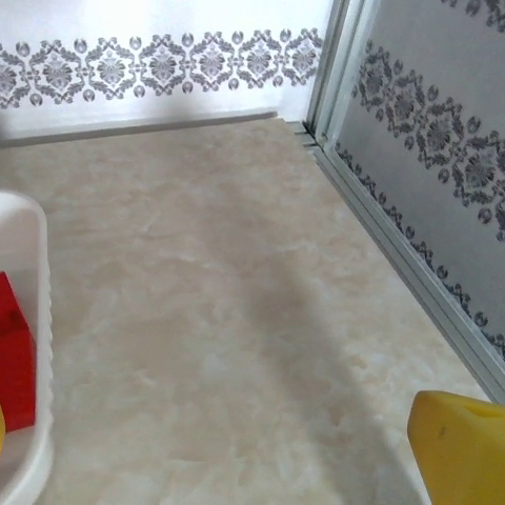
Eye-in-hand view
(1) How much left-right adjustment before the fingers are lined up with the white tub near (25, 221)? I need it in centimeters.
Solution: 14.2 left
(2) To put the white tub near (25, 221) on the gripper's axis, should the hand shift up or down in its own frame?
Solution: down
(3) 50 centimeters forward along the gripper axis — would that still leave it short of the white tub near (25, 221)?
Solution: no
